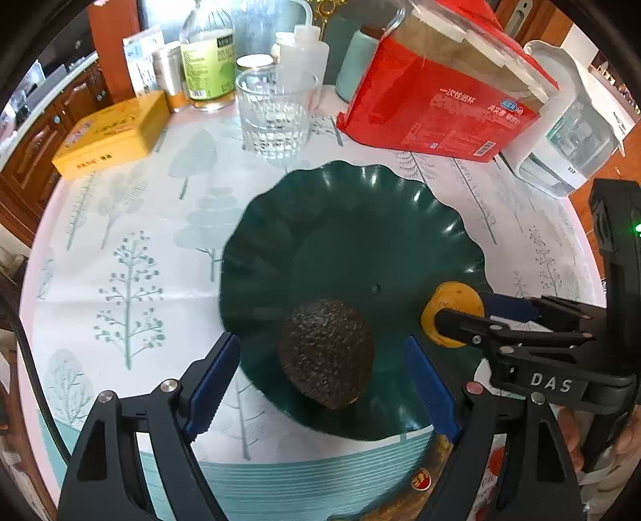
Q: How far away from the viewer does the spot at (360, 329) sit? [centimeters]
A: Approximately 13.8 cm.
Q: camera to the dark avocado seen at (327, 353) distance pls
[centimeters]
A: The camera is 12.5 cm from the dark avocado seen at (327, 353).
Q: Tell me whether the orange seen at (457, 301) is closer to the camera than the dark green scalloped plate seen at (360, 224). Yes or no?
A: yes
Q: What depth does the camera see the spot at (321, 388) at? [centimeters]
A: Its depth is about 12.9 cm.
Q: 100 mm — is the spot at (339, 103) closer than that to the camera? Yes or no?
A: no
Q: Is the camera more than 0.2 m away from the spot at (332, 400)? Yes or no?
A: no
